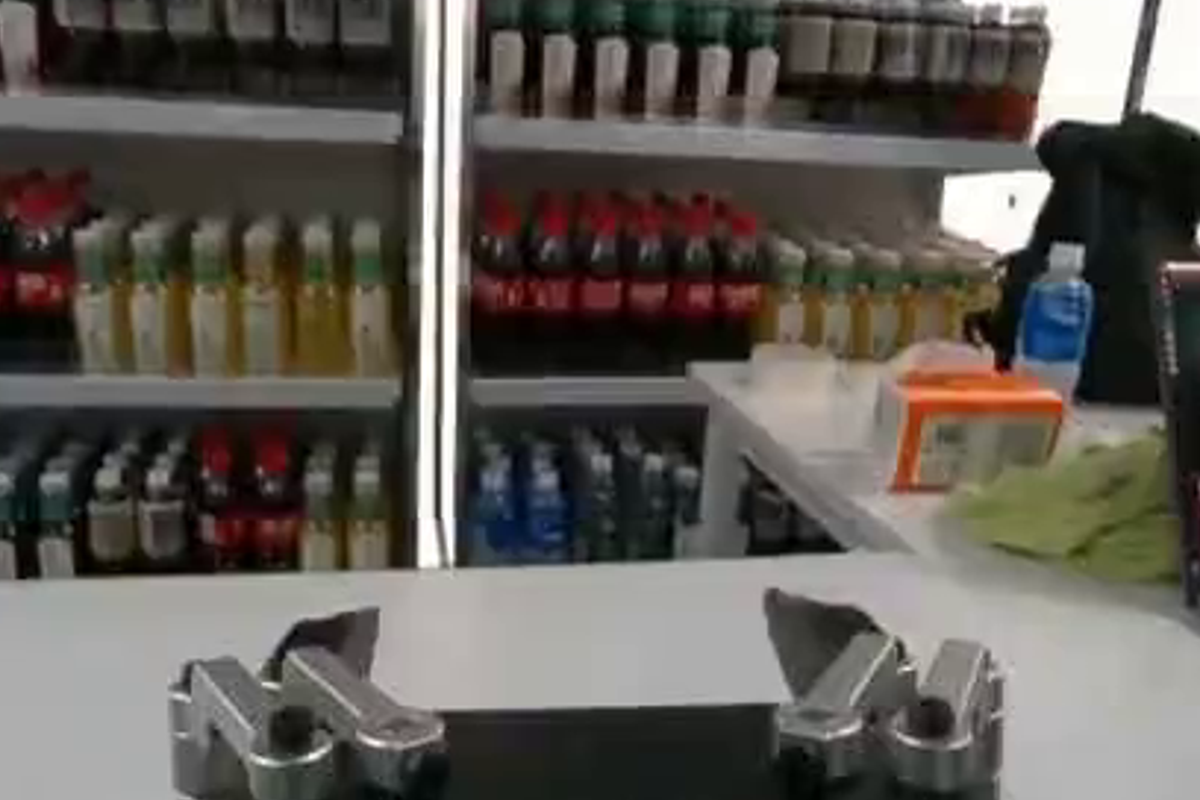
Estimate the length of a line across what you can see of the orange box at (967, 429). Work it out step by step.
Actual size ≈ 15.6 cm
Edges: (875, 429), (1057, 429)
Size in the image = 1057 - 875 = 182 px
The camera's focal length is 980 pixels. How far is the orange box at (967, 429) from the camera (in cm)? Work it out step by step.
Depth = focal length * actual size / size in the image = 980 * 15.6 / 182 = 84.0 cm
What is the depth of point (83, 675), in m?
0.51
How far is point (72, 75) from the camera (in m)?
1.26
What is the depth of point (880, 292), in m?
1.48
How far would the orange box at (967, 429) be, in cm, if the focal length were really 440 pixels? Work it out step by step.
Depth = focal length * actual size / size in the image = 440 * 15.6 / 182 = 37.7 cm
